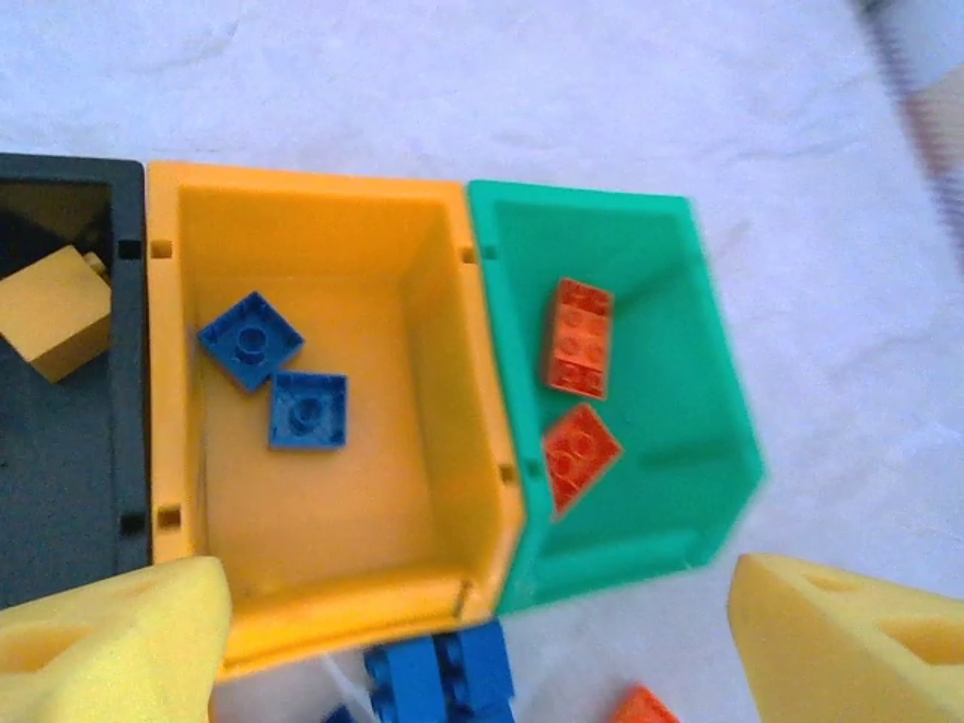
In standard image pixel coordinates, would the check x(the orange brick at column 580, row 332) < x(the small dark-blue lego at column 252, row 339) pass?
no
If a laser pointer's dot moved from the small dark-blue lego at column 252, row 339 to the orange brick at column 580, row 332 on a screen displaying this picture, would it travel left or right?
right
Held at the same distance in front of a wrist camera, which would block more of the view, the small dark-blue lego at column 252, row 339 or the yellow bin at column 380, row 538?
the yellow bin
